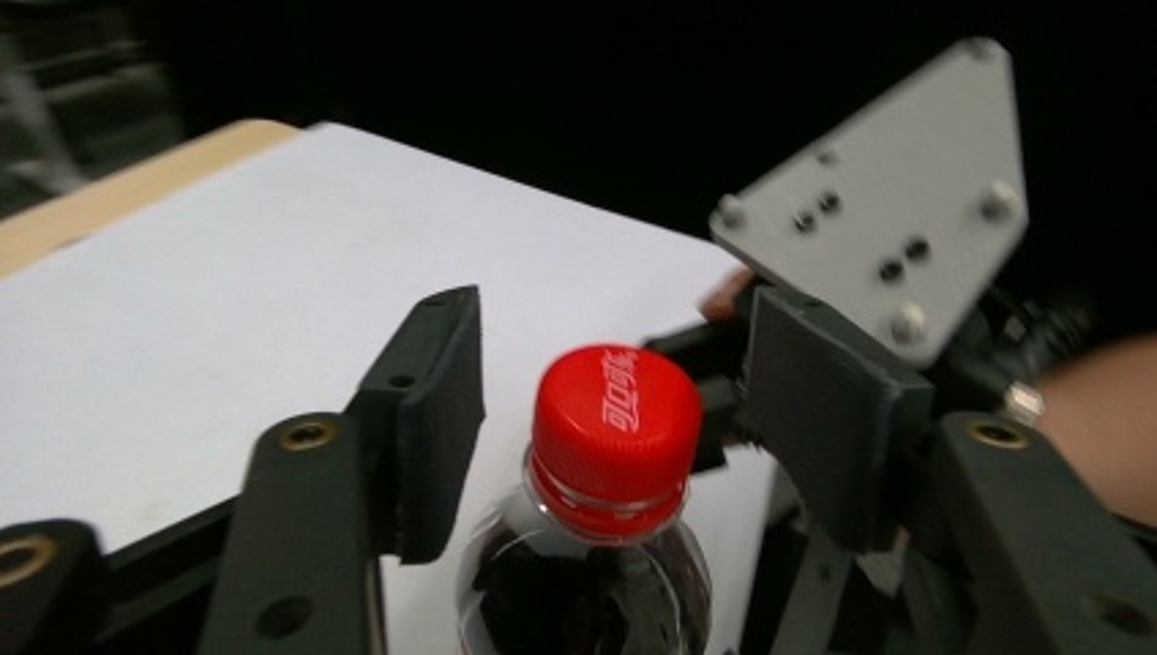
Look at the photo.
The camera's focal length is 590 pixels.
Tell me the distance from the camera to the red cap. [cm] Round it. 10
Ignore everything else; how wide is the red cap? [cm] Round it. 3
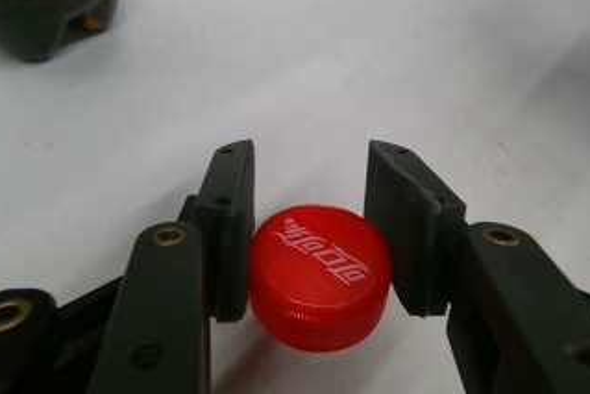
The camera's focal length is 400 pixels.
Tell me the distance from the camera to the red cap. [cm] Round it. 8
